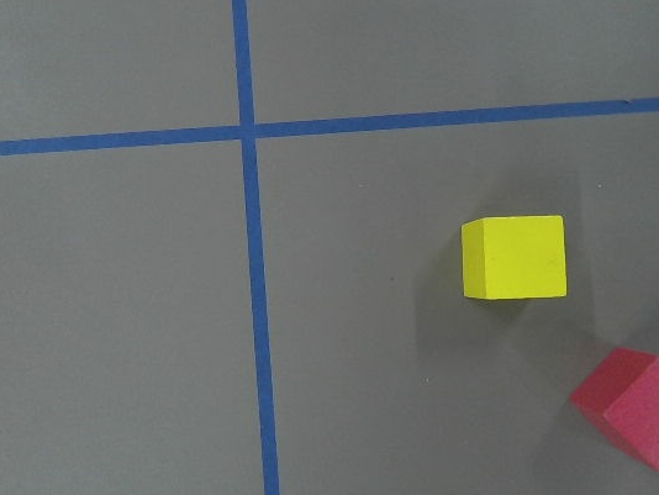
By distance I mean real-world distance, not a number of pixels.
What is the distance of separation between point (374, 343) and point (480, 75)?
0.199 m

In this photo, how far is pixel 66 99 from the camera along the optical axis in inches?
15.26

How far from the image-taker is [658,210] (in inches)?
15.75

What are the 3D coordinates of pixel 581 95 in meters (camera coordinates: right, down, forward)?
(0.176, -0.106, 0.401)

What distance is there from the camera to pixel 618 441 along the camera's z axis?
364 millimetres

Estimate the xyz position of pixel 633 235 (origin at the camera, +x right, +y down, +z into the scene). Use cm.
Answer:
(21.0, -0.9, 39.9)

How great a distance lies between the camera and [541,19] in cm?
40.2

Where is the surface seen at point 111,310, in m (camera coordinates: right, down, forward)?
(-0.146, 0.042, 0.382)

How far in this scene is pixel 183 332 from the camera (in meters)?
0.383

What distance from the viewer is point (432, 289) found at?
1.283 ft

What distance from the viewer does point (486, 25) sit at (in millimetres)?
400

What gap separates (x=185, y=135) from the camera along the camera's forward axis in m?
0.389

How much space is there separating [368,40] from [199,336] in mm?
234

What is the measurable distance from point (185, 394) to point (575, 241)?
285mm

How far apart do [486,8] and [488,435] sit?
294 mm

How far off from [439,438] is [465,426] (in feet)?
0.064

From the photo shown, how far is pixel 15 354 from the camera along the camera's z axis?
0.379 metres

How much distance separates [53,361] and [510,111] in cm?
35.3
